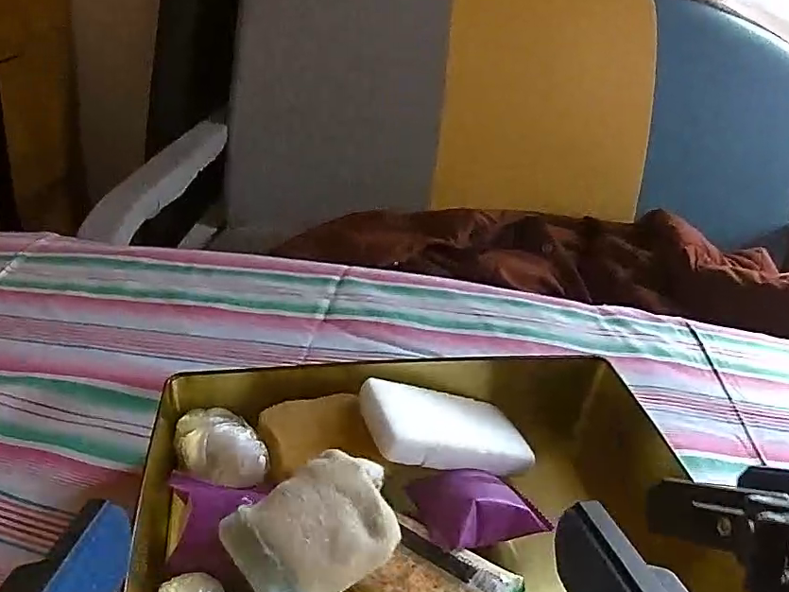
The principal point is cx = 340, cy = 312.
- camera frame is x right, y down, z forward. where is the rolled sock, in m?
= (-0.013, 0.078, 0.234)
